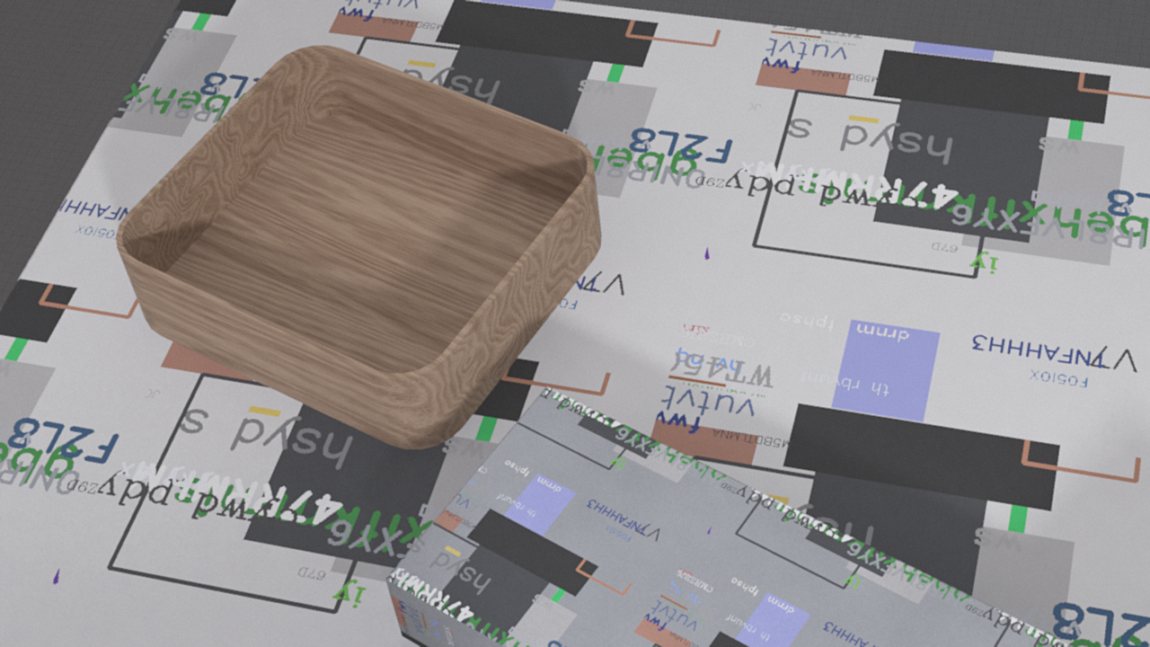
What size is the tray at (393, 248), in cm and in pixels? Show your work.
Real size ≈ 13.7 cm
Edges: (188, 152), (546, 321)
Size in the image = sqrt((546 - 188)^2 + (321 - 152)^2) = 396 px
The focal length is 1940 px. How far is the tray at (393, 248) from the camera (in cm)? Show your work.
Distance from the camera = focal length * real size / size in the image = 1940 * 13.7 / 396 = 67.1 cm
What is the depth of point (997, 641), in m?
0.525
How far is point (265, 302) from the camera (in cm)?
66.5
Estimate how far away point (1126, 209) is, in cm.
66.4
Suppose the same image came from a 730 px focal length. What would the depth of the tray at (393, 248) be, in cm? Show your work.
Distance from the camera = focal length * real size / size in the image = 730 * 13.7 / 396 = 25.3 cm
